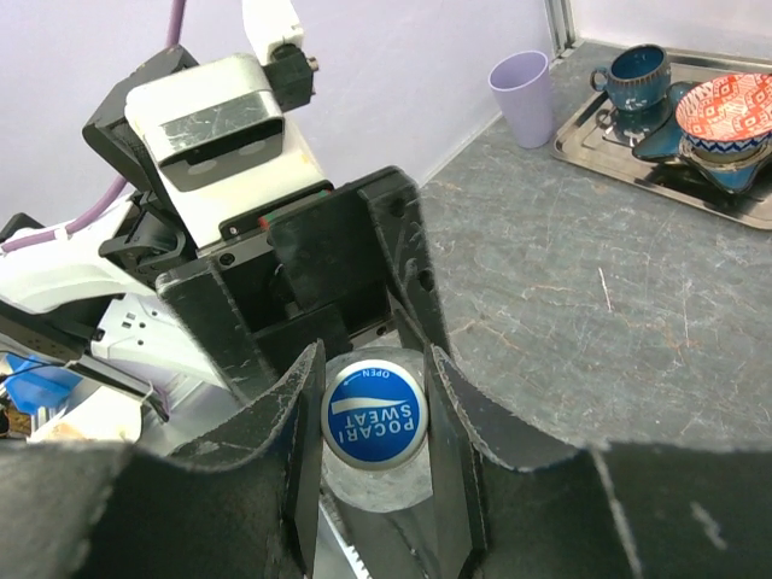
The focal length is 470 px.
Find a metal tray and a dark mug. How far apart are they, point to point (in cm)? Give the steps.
Metal tray: pixel (588, 144), depth: about 72.3 cm
Dark mug: pixel (636, 81), depth: about 67.0 cm
Gap across the image: about 8.8 cm
Depth gap = 72.3 - 67.0 = 5.3 cm
Distance = sqrt(gap across the image^2 + depth gap^2) = sqrt(8.8^2 + 5.3^2) = 10.3 cm
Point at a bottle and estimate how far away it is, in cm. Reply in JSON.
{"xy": [376, 471], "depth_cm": 12.3}
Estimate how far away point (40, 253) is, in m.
0.366
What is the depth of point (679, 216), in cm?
59.2
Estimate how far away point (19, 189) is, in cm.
58.3
